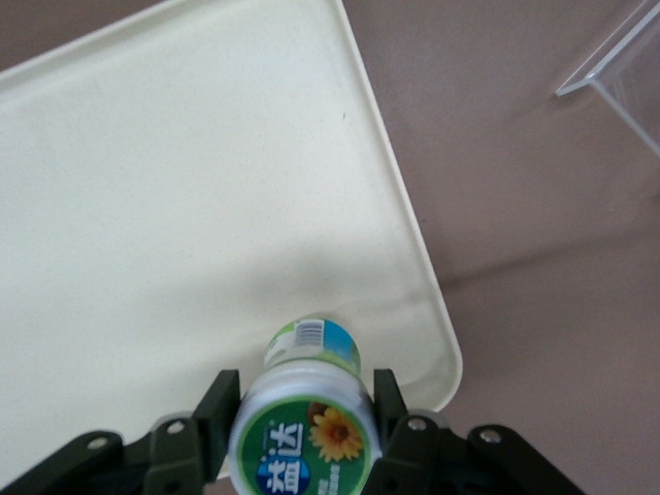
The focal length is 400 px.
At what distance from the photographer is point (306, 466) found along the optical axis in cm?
13.6

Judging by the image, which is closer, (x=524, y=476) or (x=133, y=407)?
(x=524, y=476)

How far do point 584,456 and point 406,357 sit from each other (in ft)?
0.418

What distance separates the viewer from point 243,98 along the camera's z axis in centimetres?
22.4

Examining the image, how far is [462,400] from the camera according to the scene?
0.796ft

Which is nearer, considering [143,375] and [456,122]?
[456,122]

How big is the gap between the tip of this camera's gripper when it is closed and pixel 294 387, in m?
0.020

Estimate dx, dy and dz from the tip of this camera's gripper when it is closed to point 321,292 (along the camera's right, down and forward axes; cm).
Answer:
(0.2, -2.7, 8.1)

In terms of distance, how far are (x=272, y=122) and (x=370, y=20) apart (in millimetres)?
77

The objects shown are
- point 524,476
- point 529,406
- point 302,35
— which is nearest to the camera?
point 524,476

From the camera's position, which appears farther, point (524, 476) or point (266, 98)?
point (266, 98)

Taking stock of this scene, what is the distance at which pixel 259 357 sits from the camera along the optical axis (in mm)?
244

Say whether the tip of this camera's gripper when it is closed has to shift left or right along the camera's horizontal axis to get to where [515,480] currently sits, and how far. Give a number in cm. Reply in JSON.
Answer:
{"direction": "right", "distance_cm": 4.8}

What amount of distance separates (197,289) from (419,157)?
0.500 ft

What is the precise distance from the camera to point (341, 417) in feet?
0.442

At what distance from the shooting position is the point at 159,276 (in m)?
0.241

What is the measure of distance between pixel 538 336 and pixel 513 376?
29mm

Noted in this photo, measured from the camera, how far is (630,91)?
21.4 cm

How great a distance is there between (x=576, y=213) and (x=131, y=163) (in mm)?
259

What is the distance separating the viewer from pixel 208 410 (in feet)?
0.378

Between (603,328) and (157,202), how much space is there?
0.274m

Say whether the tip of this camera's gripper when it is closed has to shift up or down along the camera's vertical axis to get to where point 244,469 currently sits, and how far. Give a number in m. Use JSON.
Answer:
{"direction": "down", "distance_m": 0.023}

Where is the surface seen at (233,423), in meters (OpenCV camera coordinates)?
(-0.035, 0.060, 0.136)

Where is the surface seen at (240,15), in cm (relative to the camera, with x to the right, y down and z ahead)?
(-5.2, -12.9, 21.8)

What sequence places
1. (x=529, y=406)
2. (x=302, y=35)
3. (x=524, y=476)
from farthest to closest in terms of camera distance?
(x=529, y=406), (x=302, y=35), (x=524, y=476)

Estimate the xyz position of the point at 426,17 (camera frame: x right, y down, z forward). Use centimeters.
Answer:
(5.0, -12.6, 21.5)

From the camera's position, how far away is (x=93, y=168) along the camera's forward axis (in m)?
0.234
